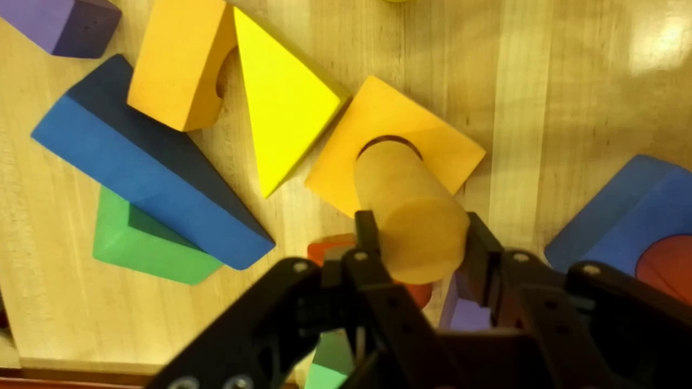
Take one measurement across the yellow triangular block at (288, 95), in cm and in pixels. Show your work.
Physical span ~ 4.9 cm
Edges: (247, 102), (334, 89)
Apparent span = sqrt((334 - 247)**2 + (102 - 89)**2) = 88 px
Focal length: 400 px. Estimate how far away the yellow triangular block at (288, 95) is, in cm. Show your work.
Depth = focal length * physical span / apparent span = 400 * 4.9 / 88 = 22.3 cm
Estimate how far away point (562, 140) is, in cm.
22.3
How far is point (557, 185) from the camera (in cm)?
23.0
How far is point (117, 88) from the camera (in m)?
0.237
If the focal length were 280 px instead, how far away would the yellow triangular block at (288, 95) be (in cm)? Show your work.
Depth = focal length * physical span / apparent span = 280 * 4.9 / 88 = 15.6 cm
